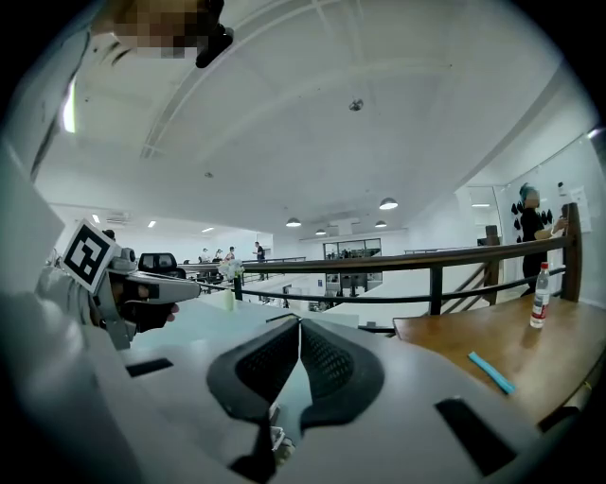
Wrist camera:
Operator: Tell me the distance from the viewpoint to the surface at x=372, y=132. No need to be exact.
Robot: About 2.3 metres.
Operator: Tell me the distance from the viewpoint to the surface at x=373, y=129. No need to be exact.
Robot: About 2.2 metres.
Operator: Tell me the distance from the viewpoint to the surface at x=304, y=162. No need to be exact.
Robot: About 3.1 metres.
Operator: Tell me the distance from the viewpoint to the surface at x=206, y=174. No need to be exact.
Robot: About 2.5 metres.
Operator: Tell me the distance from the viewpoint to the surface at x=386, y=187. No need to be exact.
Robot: About 4.0 metres.
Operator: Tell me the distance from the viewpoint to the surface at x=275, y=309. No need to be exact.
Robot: About 0.8 metres.
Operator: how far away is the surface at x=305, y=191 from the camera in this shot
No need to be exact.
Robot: About 4.2 metres.
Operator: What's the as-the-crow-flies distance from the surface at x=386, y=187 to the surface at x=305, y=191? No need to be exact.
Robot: About 2.6 metres.
